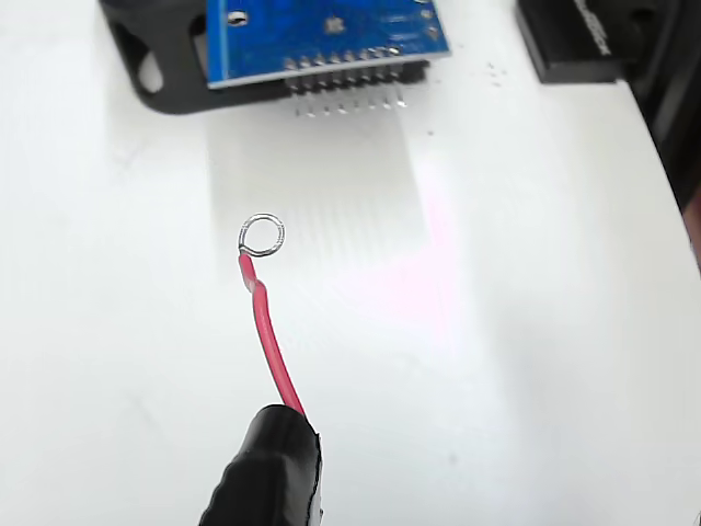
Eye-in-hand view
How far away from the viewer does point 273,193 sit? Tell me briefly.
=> That's 32.7 centimeters.
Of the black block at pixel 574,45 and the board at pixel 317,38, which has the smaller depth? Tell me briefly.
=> That's the board.
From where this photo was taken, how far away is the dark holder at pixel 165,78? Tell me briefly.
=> 32.2 centimeters from the camera.
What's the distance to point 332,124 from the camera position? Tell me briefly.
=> Looks like 34.2 centimeters.
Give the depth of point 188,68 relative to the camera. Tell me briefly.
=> Roughly 31.9 centimeters from the viewpoint.
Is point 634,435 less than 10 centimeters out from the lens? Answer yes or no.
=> no
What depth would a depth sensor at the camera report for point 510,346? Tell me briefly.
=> Maybe 29.4 centimeters.
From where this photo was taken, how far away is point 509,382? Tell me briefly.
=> The depth is 28.8 centimeters.
